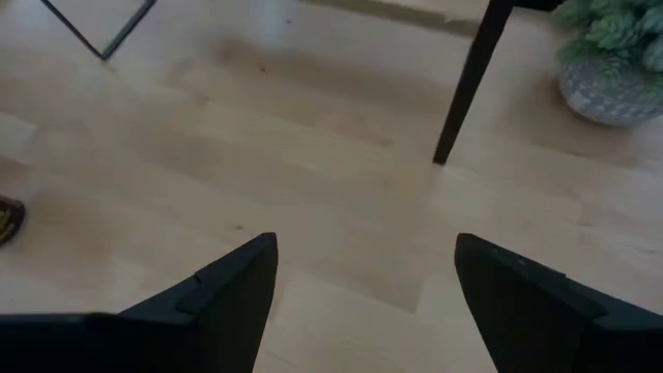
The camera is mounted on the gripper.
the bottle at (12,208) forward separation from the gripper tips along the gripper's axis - 18.0 centimeters
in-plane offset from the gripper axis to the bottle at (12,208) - left 30.4 centimeters and down 6.9 centimeters
